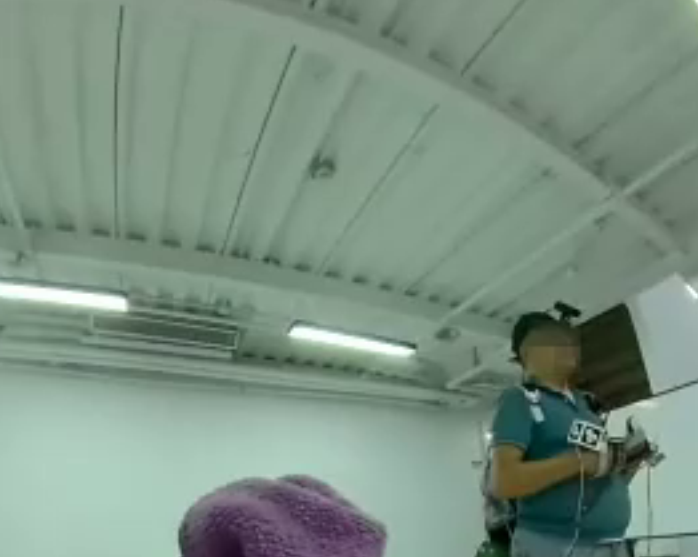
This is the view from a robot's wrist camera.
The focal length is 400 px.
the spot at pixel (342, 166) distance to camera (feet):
7.1
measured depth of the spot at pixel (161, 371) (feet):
11.1
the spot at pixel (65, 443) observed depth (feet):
8.7
